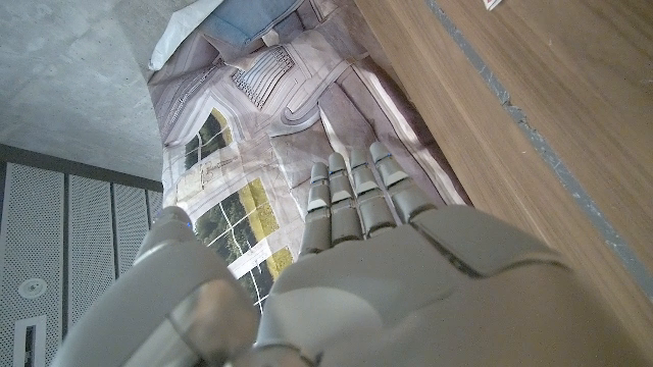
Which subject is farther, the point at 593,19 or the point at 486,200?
the point at 486,200

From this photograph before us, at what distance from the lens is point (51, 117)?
0.99 m

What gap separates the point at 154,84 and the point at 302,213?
0.88 m

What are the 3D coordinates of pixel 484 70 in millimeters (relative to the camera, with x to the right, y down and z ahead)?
(187, -125, 263)

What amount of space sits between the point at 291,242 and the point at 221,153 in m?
0.36

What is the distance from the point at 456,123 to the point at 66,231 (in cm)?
159.6

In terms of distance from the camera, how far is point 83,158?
48.25 inches

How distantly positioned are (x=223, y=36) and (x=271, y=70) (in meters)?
0.34

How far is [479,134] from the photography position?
1.086ft

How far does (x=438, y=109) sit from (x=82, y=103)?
1382 mm

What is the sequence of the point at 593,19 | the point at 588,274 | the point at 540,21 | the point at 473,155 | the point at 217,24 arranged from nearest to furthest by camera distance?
the point at 593,19
the point at 540,21
the point at 588,274
the point at 473,155
the point at 217,24

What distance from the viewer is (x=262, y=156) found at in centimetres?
65.4

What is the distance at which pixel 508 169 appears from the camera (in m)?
0.30

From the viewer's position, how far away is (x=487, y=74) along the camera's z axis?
0.26 metres

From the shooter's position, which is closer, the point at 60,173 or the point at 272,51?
the point at 272,51

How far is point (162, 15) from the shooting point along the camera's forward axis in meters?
0.82

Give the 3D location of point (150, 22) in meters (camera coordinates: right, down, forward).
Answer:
(-0.621, -0.555, 0.830)

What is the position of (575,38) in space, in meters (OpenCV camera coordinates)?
(0.176, -0.096, 0.158)

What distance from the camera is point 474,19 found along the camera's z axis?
0.798 ft

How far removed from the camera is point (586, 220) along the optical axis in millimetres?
216

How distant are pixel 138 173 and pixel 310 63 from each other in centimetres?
144.7

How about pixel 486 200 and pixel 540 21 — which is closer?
pixel 540 21

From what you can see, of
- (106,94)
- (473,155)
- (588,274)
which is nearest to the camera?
(588,274)
